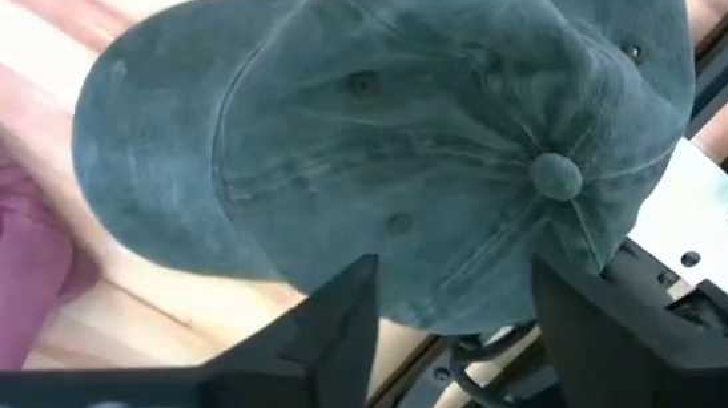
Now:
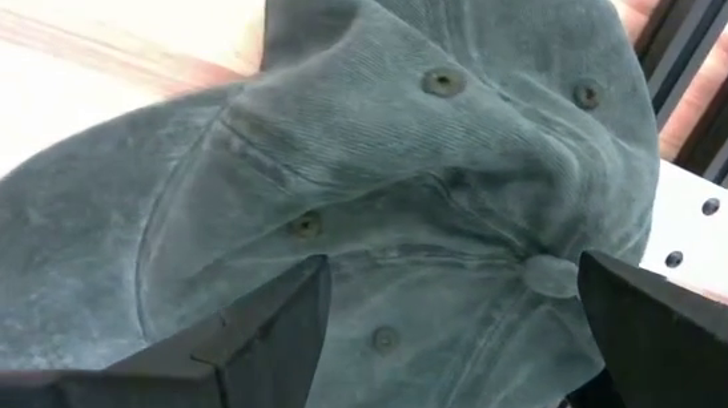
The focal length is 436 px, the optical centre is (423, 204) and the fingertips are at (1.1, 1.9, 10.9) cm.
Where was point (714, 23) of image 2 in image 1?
out of view
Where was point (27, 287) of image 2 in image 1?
[139, 99]
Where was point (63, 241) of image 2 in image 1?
[175, 69]
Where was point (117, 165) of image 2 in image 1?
[232, 23]
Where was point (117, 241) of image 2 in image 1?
[215, 80]
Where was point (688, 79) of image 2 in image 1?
out of view
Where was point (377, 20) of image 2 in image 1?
out of view
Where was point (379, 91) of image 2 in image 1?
out of view
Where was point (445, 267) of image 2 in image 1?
[466, 165]
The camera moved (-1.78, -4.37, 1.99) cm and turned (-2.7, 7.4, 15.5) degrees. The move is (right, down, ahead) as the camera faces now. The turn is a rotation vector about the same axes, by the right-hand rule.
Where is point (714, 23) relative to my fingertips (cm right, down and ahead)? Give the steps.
Match in image 1: out of view, so can't triangulate
Depth ~ 18.7 cm
Right of the camera ~ 12.7 cm
Down from the camera ~ -7.9 cm
Offset = (right, down, depth) - fingertips = (12.7, -7.9, 18.7) - (1.1, 1.9, 10.9) = (11.6, -9.8, 7.8) cm
Between the fingers? no
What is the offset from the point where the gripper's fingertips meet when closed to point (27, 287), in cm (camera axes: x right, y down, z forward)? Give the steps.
Match in image 1: (139, 99)
Lens distortion: small
Without the rotation = (139, 99) rotated by (2.7, -7.4, -15.5) degrees = (25, 162)
Parallax in y = 162 - 287 = -125 px
Pixels from centre = 162 - 204 = -42 px
Depth = (focal length * move down - pixels from centre * move ahead) / parallax = (436 * (-4.37) - (-42) * 1.99) / (-125) = (-1905.32 - (-83.58)) / (-125) = -1821.74 / (-125) = 14.6 cm
Right of the camera ~ -13.5 cm
Down from the camera ~ 2.8 cm
Offset = (right, down, depth) - fingertips = (-13.5, 2.8, 14.6) - (1.1, 1.9, 10.9) = (-14.6, 0.9, 3.7) cm
Between the fingers? no
